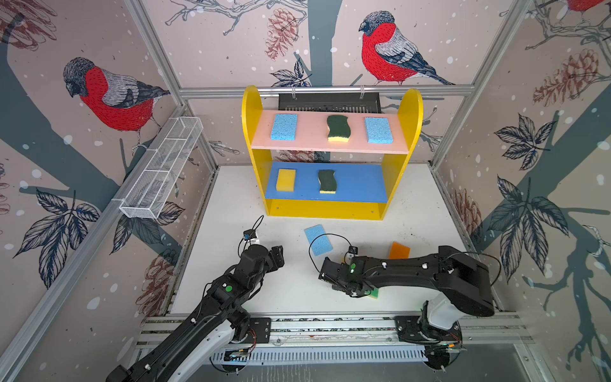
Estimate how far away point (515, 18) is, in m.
0.747
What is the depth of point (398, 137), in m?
0.748
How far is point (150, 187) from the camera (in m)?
0.737
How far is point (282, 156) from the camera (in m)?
1.249
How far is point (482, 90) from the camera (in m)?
0.927
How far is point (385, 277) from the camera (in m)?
0.532
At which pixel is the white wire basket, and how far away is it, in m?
(149, 193), 0.720 m
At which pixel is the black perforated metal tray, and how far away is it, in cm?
(302, 101), 95.8 cm
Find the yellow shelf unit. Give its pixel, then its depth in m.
(310, 163), 1.260 m
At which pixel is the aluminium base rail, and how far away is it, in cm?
(479, 330), 75.7 cm
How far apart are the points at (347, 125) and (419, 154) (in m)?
0.638
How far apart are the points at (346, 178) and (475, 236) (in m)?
0.594
